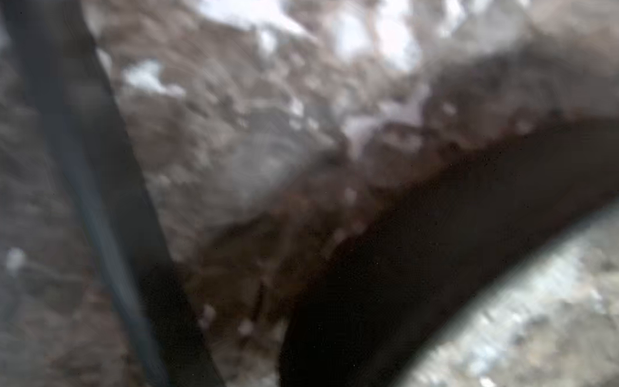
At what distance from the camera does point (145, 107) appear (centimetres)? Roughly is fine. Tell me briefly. In this image, the depth of point (145, 107) is roughly 7cm.
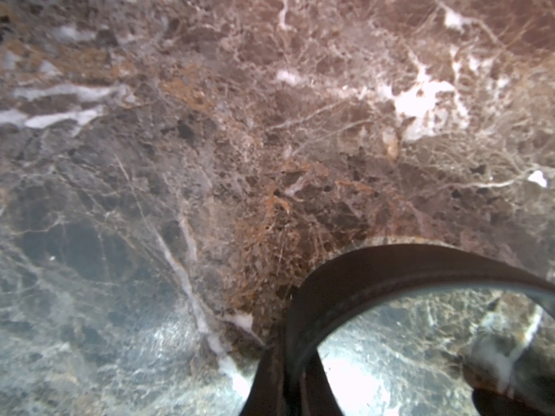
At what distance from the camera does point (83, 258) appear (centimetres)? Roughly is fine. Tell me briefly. In this image, the depth of point (83, 258) is roughly 9cm.
